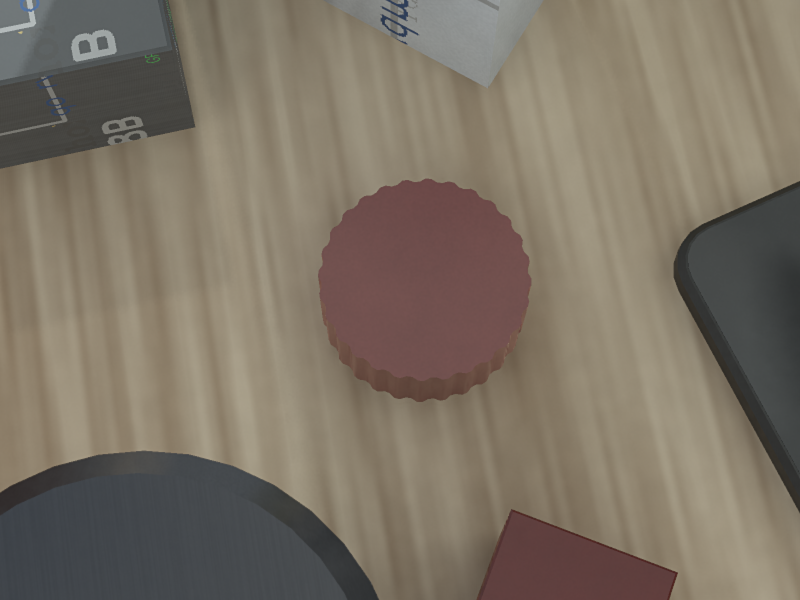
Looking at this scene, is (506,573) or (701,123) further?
(701,123)

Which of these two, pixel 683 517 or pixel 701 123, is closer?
pixel 683 517

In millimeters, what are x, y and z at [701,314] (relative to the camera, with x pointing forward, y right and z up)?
(322, 65, -3)

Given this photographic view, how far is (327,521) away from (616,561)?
0.066 meters

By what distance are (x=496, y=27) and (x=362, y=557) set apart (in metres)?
0.115

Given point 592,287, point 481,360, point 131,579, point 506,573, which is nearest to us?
point 131,579

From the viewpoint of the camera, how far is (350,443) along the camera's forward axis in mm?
320

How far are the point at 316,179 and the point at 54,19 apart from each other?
0.224 ft

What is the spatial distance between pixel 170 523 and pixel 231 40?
0.172 metres

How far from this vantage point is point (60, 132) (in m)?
0.328

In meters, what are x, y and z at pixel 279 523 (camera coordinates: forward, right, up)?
(0.204, -0.016, -0.031)

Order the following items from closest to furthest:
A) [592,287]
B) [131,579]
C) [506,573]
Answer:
[131,579] < [506,573] < [592,287]

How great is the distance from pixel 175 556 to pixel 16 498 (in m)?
0.024

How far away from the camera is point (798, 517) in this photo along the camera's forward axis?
0.315 m

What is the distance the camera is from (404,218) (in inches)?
12.46

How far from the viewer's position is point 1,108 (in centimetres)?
31.2

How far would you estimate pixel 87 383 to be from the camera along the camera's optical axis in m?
0.323

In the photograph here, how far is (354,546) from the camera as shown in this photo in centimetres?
31.3

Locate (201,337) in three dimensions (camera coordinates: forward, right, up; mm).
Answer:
(327, -43, -8)

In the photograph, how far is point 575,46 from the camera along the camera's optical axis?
34.9cm

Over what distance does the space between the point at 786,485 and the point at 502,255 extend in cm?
7.7

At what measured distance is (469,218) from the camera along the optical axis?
0.317 metres
